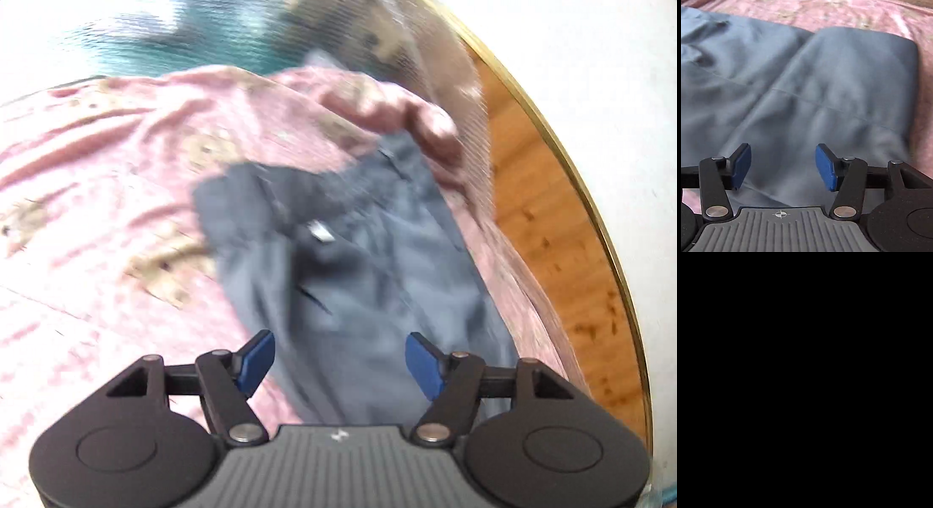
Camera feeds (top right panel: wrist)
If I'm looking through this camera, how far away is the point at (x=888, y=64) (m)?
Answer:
0.215
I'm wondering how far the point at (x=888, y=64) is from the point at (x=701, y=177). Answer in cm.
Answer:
20.8
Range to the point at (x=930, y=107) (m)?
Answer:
0.236
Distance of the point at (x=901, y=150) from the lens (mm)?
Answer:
176
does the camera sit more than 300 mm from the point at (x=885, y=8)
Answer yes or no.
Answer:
Yes
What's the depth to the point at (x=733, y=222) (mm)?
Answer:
56
